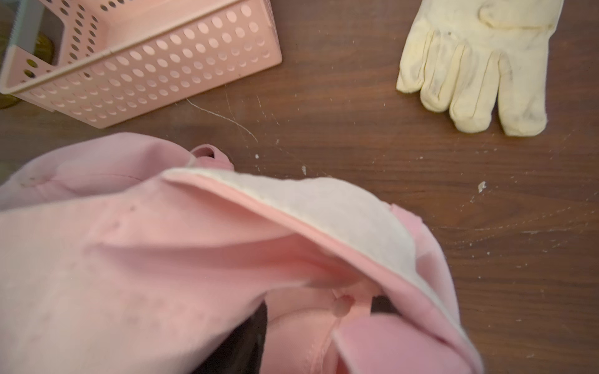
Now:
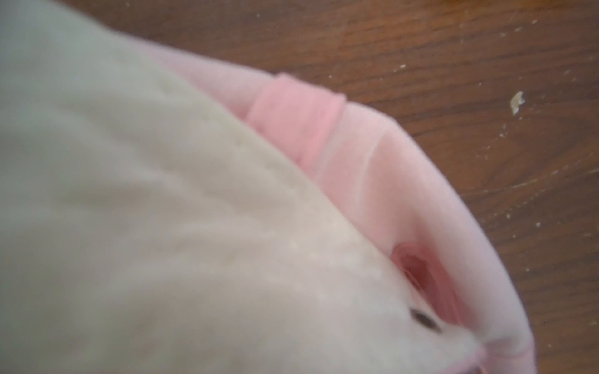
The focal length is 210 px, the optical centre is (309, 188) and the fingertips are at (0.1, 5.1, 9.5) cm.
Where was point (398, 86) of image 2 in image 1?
[417, 166]
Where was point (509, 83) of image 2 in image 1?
[478, 176]
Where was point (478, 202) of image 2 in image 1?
[454, 232]
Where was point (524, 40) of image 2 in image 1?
[489, 157]
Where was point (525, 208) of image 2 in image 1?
[481, 242]
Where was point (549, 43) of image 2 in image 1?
[503, 161]
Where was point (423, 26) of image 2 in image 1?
[434, 141]
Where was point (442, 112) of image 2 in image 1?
[439, 183]
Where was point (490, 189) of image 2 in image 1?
[461, 228]
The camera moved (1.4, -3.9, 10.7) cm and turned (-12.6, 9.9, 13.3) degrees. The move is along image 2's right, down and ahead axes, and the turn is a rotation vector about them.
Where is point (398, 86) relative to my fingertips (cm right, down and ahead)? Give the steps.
Same point in image 1: (417, 166)
Lens distortion: small
Corrected for the turn = (417, 166) rotated by (12.6, -9.9, -13.3) degrees = (367, 100)
Disparity in x = 367 - 398 = -31 px
Pixels from centre = 367 - 309 = 58 px
Depth = (focal length · move right - pixels from centre · move ahead) / disparity = (210 · 1.4 - 58 · 10.7) / (-31) = (294 - 620.6) / (-31) = -326.6 / (-31) = 10.5 cm
Right of the camera ≈ 4.4 cm
Down from the camera ≈ -4.8 cm
Offset = (right, down, depth) - fingertips = (4.4, -4.8, 10.5) - (0.1, 5.1, 9.5) = (4.3, -9.9, 1.0) cm
Would closing now pinch that exact spot? no
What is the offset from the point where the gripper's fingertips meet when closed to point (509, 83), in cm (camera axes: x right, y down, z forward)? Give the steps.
Same point in image 1: (478, 176)
Lens distortion: small
Corrected for the turn = (478, 176) rotated by (12.6, -9.9, -13.3) degrees = (421, 100)
Disparity in x = 421 - 509 = -88 px
Pixels from centre = 421 - 309 = 112 px
Depth = (focal length · move right - pixels from centre · move ahead) / disparity = (210 · 1.4 - 112 · 10.7) / (-88) = (294 - 1198.4) / (-88) = -904.4 / (-88) = 10.3 cm
Right of the camera ≈ 9.8 cm
Down from the camera ≈ -4.8 cm
Offset = (right, down, depth) - fingertips = (9.8, -4.8, 10.3) - (0.1, 5.1, 9.5) = (9.7, -9.9, 0.8) cm
Would closing now pinch that exact spot? no
